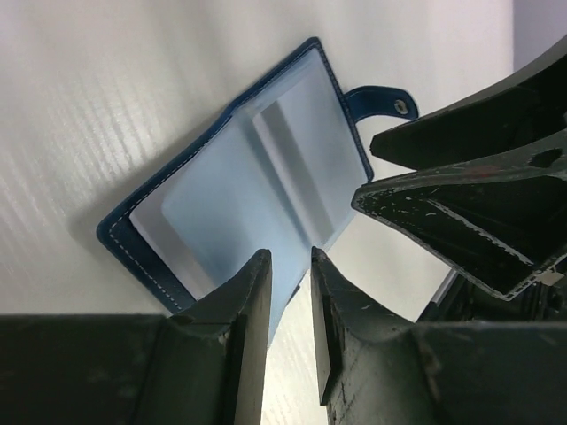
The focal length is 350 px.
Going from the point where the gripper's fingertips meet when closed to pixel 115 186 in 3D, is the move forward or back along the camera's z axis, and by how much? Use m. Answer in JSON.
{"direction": "back", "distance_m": 0.019}

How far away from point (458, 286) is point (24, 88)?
0.416 metres

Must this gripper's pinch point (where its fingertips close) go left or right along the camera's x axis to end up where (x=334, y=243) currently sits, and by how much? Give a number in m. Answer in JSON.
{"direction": "right", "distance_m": 0.030}

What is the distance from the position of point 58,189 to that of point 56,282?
1.27 inches

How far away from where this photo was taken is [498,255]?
0.149m

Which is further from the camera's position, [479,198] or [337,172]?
[337,172]

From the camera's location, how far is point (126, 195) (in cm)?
13.3

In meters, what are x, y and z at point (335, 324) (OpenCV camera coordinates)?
(0.010, 0.023, 0.071)

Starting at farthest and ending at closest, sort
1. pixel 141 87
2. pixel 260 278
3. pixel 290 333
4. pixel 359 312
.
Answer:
1. pixel 290 333
2. pixel 141 87
3. pixel 260 278
4. pixel 359 312

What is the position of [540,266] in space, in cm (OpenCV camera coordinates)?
(9.8, 2.1, 13.3)

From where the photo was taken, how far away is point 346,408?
61 mm

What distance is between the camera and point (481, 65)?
39.8cm

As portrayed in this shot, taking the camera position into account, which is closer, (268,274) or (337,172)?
(268,274)

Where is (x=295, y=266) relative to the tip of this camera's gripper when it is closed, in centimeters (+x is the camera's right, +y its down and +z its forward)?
(0.3, 1.1, 4.6)

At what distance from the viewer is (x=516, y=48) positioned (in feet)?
1.628

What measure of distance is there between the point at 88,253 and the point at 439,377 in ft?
0.424

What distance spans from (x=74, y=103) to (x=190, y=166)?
0.046 metres

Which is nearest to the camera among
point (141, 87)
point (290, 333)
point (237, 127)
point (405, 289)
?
point (141, 87)

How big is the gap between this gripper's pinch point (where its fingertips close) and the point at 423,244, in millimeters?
64

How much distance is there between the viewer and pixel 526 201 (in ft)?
0.439

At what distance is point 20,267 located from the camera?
112 millimetres

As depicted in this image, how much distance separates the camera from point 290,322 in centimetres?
21.0

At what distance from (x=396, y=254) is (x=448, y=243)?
14.1cm

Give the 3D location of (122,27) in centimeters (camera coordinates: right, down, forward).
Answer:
(-6.1, -6.8, 12.6)

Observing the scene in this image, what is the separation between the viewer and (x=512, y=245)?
141 mm

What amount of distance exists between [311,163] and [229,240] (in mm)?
69

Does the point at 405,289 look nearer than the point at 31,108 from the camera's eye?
No
